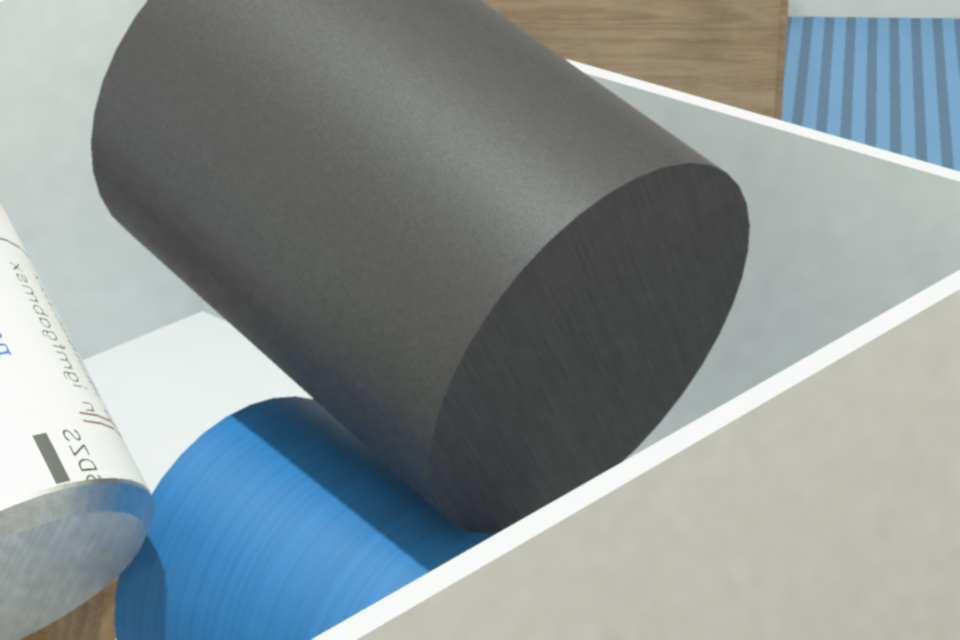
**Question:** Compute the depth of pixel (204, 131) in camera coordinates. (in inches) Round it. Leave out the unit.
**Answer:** 16

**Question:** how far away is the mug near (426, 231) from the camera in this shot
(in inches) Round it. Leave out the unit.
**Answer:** 15

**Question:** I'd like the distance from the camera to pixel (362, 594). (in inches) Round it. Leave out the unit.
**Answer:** 16

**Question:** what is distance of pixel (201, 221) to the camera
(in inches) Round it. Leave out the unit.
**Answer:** 16

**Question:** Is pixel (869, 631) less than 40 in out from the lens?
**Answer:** yes

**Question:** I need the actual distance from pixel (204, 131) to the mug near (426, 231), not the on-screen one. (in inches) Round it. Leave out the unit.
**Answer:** 2

